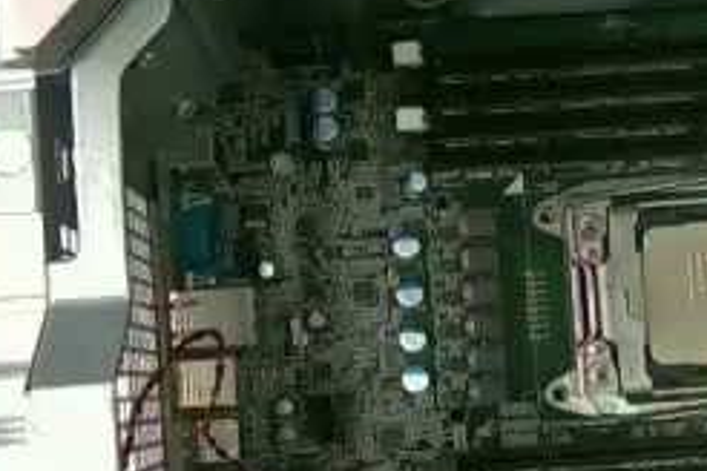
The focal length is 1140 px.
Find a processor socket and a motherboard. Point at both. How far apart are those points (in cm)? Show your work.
Processor socket: pixel (705, 277), depth: about 35.3 cm
Motherboard: pixel (662, 394), depth: about 35.4 cm
Offset in the image plane: about 3.9 cm
Depth offset = 35.4 - 35.3 = 0.1 cm
Distance = sqrt(offset in the image plane^2 + depth offset^2) = sqrt(3.9^2 + 0.1^2) = 3.9 cm
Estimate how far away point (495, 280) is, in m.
0.353
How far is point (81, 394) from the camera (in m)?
0.204
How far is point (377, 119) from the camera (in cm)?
35.9
